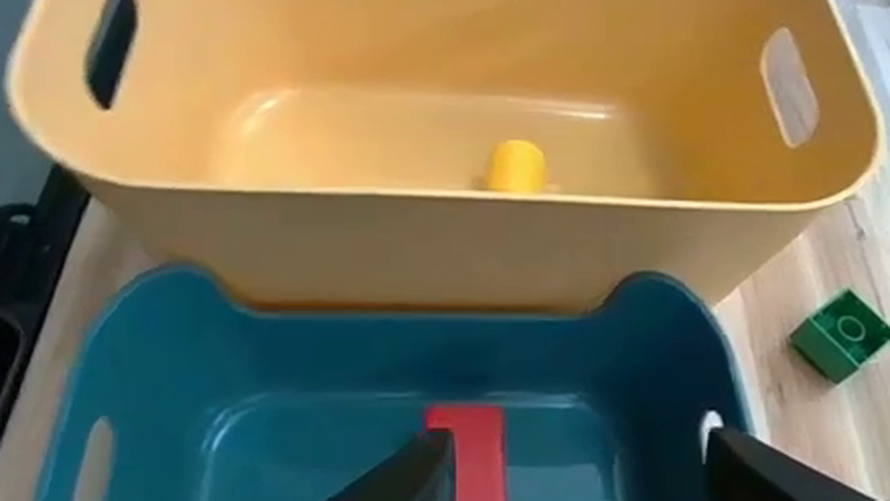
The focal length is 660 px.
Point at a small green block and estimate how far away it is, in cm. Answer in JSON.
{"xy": [842, 335], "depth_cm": 30.0}
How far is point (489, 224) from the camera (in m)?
0.20
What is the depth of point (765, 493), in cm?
8.3
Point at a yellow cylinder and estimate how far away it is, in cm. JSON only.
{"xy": [517, 163], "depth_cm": 31.2}
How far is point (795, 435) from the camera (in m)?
0.30
